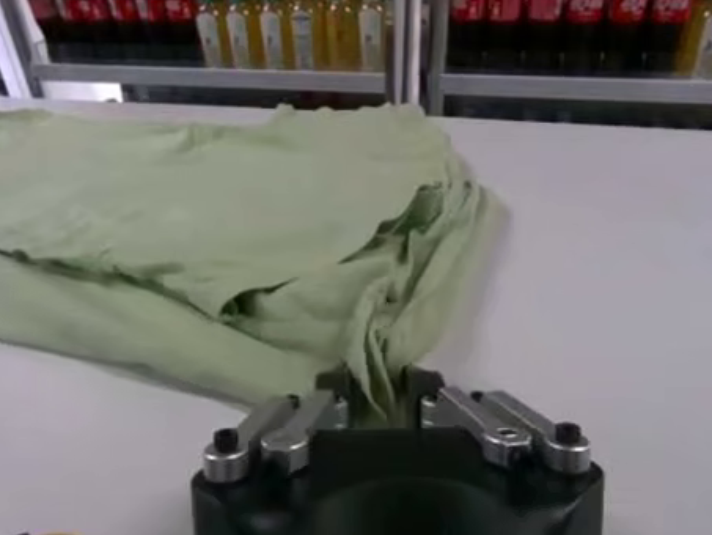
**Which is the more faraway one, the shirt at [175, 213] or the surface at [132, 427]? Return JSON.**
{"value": "shirt at [175, 213]"}

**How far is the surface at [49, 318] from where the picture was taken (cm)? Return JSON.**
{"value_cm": 30.1}

